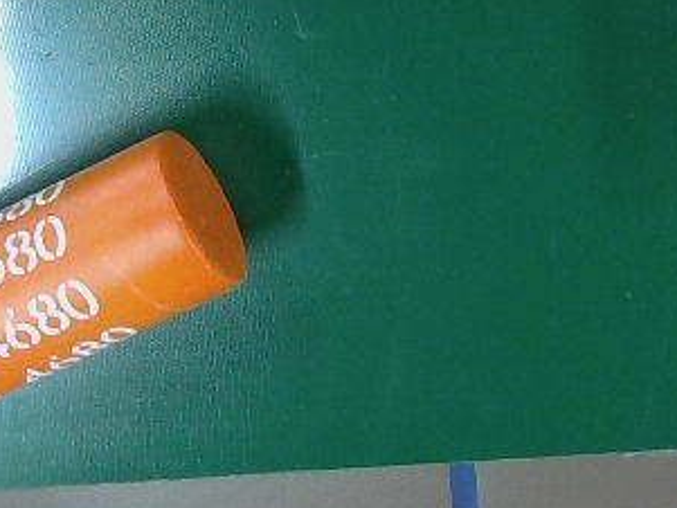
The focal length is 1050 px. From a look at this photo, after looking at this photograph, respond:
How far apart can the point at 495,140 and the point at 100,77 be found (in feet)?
0.36

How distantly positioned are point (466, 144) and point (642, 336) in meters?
0.08

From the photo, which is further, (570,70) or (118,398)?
(118,398)

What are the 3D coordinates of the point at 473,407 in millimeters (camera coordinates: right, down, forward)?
(40, 46, 312)

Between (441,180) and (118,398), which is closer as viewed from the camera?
(441,180)

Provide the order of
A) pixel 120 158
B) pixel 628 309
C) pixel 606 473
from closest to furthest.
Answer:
pixel 120 158 → pixel 628 309 → pixel 606 473

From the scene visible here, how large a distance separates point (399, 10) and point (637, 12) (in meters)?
0.06

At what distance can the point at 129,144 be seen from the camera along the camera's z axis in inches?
11.58

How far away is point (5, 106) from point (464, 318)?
14.2 cm

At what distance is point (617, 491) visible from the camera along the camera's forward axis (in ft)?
1.31

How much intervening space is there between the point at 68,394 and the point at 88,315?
49mm

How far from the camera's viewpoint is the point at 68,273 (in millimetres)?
274

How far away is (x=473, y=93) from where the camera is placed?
11.17 inches

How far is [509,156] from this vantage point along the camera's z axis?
28.9 centimetres

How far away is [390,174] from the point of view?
0.959 feet

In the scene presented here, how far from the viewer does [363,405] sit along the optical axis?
0.31 meters

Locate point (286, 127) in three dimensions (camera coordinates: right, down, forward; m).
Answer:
(-0.014, -0.035, 0.290)

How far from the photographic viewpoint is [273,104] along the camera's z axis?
28.8 centimetres

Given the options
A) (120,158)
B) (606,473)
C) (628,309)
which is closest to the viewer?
(120,158)

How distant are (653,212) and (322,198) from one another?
0.09 meters

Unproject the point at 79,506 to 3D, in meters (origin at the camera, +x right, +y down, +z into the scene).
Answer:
(-0.099, 0.096, 0.412)

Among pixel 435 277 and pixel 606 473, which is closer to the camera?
pixel 435 277

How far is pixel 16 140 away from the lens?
0.968ft
